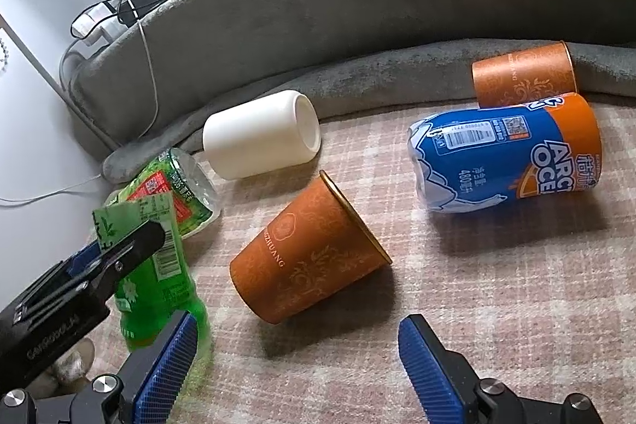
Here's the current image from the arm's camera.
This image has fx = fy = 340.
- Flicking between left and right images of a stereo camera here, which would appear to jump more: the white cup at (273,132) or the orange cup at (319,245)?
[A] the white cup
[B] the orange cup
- [B] the orange cup
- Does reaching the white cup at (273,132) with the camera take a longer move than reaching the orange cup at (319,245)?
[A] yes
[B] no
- [A] yes
